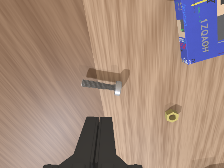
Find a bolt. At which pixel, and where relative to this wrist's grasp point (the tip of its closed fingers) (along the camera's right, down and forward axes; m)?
[103, 86], offset (-0.002, -0.031, 0.087)

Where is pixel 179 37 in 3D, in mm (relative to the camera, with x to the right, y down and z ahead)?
(92, -63, 177)

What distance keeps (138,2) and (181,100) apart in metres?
0.166

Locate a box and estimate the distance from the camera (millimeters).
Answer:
(200, 29), 157 millimeters

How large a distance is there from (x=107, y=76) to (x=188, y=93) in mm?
138

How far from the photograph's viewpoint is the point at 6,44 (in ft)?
0.639

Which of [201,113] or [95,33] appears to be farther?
[201,113]

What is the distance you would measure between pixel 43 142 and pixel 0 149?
0.342 ft

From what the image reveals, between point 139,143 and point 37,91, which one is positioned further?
point 139,143

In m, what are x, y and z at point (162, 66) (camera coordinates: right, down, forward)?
(0.077, -0.027, 0.198)

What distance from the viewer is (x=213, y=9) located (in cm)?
14.8

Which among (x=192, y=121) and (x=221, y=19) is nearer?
(x=221, y=19)

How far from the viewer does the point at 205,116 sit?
232 millimetres

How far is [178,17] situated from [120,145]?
0.245 metres

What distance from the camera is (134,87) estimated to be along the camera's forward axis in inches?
8.43

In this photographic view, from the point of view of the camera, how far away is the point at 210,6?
0.147m

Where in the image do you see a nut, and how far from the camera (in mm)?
(172, 117), 231 mm

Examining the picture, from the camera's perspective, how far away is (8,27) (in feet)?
0.606

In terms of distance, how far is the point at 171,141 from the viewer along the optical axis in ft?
0.851

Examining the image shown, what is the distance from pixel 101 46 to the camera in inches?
7.47
